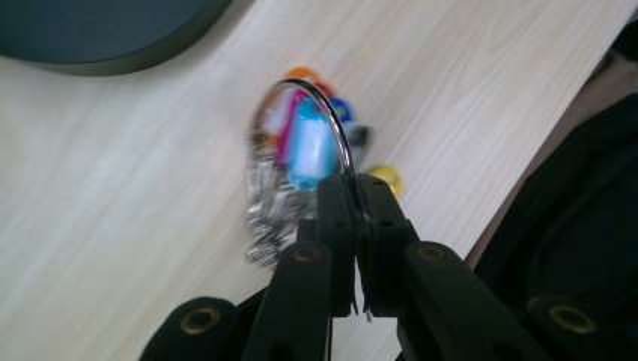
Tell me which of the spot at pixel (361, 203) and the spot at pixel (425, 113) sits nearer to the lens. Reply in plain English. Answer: The spot at pixel (361, 203) is closer.
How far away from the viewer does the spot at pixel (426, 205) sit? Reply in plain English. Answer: It's roughly 20.2 centimeters from the lens.
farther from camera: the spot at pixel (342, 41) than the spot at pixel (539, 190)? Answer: no
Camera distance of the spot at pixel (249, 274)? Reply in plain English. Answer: Estimated at 18.1 centimeters.
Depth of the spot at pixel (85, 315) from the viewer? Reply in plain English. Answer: Depth: 16.3 centimeters.
